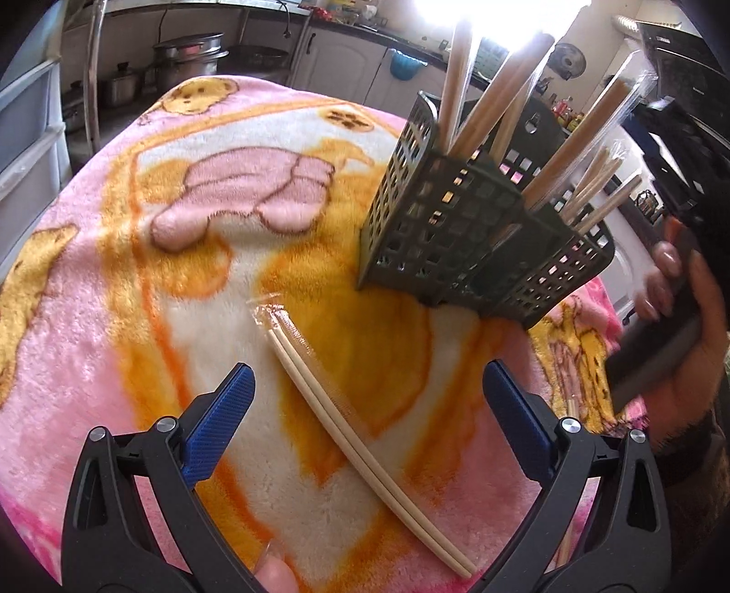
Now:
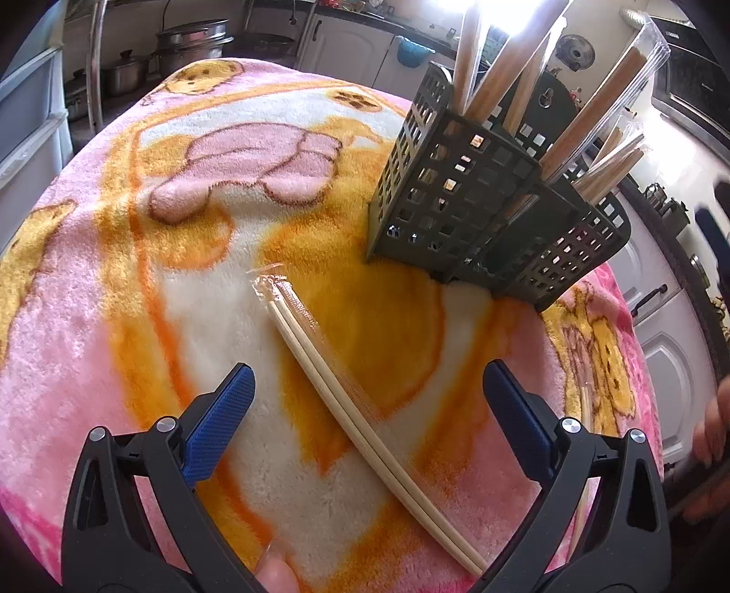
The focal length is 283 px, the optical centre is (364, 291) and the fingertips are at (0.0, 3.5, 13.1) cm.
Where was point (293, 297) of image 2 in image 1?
[290, 325]
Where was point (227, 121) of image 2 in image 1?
[223, 145]
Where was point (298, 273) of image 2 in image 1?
[294, 302]
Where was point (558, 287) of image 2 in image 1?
[544, 306]
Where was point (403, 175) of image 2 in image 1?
[392, 209]
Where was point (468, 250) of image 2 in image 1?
[454, 276]
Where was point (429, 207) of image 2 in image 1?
[417, 238]
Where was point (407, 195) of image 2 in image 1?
[395, 228]
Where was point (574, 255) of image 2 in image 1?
[558, 276]
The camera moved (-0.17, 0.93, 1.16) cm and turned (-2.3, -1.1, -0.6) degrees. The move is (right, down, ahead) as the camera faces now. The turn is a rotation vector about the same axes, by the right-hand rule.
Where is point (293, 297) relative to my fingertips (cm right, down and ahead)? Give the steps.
Match in image 1: (290, 325)
Lens distortion: small
With the camera's turn undone = (290, 325) rotated by (2.3, 1.1, 0.6) degrees = (296, 313)
Shift in y = 313 - 297 = 16 px
Pixels from centre = 313 - 291 = 22 px
Depth = (focal length * move down - pixels from centre * move ahead) / shift = (283 * 0.93 - 22 * 1.16) / 16 = (263.19 - 25.52) / 16 = 237.67 / 16 = 14.9 cm
Right of the camera = (x - centre x) * depth / focal length = (293 - 364) * 14.9 / 283 = -3.7 cm
Down from the camera = (y - centre y) * depth / focal length = (297 - 291) * 14.9 / 283 = 0.3 cm
From the fingertips = (right, down, depth) - fingertips = (-3.7, 0.3, 14.9) - (0.0, 3.5, 13.1) = (-3.7, -3.2, 1.8) cm
Between the fingers? no
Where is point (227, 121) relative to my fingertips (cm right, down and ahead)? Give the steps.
Match in image 1: (223, 145)
Lens distortion: too large to triangulate
Depth ≈ 22.6 cm
Right of the camera ≈ -14.1 cm
Down from the camera ≈ -17.4 cm
From the fingertips = (right, down, depth) - fingertips = (-14.1, -17.4, 22.6) - (0.0, 3.5, 13.1) = (-14.1, -20.9, 9.5) cm
Between the fingers? no
